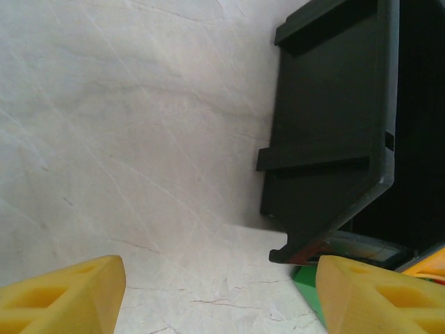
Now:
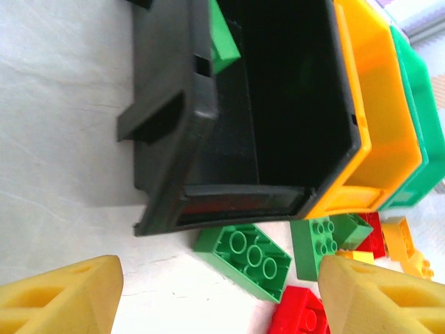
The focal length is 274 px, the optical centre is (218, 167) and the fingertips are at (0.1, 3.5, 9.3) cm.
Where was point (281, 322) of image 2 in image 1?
out of view
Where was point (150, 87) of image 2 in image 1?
[316, 138]
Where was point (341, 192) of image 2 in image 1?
[439, 260]
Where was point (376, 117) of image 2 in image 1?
out of view
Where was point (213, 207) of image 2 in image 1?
[335, 250]
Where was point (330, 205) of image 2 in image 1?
[423, 269]
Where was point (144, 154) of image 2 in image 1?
[275, 186]
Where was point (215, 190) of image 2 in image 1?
[344, 237]
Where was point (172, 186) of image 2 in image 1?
[327, 230]
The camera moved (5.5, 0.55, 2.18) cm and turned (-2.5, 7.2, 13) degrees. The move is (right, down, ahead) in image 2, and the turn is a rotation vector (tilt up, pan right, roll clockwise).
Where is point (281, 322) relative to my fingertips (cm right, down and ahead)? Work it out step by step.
Match in image 1: out of view, so can't triangulate
Estimated depth ≈ 18.7 cm
Right of the camera = (x - centre x) * depth / focal length = (281 - 218) * 18.7 / 274 = 4.3 cm
Down from the camera = (y - centre y) * depth / focal length = (322 - 167) * 18.7 / 274 = 10.6 cm
From the fingertips = (right, down, depth) - fingertips = (4.3, 10.6, 18.7) - (0.1, 3.5, 9.3) = (4.2, 7.1, 9.4) cm
Between the fingers? no
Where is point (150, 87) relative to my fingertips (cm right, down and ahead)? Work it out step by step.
Match in image 1: (316, 138)
Lens distortion: small
Without the rotation = (316, 138) rotated by (2.5, -7.2, -13) degrees = (269, 110)
Disparity in x = 269 - 150 = 119 px
Pixels from centre = 269 - 218 = 51 px
Depth = (focal length * move right - pixels from centre * move ahead) / disparity = (274 * 5.5 - 51 * 2.18) / 119 = (1507 - 111.18) / 119 = 1395.82 / 119 = 11.7 cm
Right of the camera = (x - centre x) * depth / focal length = (150 - 218) * 11.7 / 274 = -2.9 cm
Down from the camera = (y - centre y) * depth / focal length = (87 - 167) * 11.7 / 274 = -3.4 cm
From the fingertips = (right, down, depth) - fingertips = (-2.9, -3.4, 11.7) - (0.1, 3.5, 9.3) = (-3.0, -6.9, 2.4) cm
Between the fingers? no
